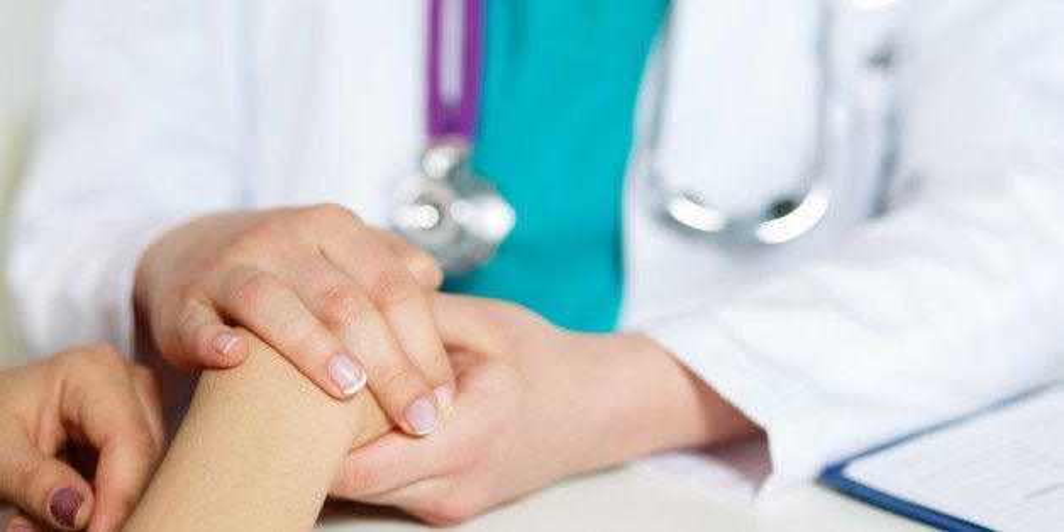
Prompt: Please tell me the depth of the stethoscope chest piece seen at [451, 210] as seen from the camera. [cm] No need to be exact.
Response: 80 cm.

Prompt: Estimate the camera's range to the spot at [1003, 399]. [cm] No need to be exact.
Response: 74 cm.

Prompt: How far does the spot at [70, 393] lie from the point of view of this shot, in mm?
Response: 662 mm.

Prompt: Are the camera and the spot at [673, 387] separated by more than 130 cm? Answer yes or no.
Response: No.

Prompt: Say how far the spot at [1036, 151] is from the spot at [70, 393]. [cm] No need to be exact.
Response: 36 cm.

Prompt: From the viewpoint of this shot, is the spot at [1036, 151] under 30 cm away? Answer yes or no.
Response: No.

